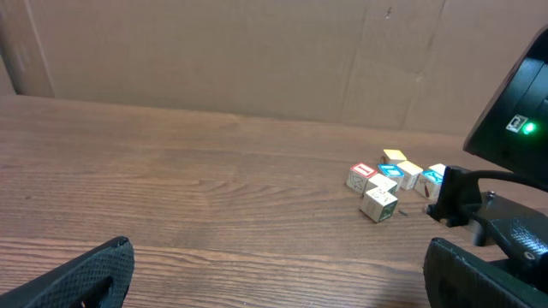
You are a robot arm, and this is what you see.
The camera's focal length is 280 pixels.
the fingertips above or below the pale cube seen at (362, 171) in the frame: below
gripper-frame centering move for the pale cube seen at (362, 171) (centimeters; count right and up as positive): 12.7, -12.8
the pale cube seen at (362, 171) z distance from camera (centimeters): 40.6
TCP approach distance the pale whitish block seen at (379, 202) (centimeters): 21.6
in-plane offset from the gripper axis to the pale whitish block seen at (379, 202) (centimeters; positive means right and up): 13.1, -13.5
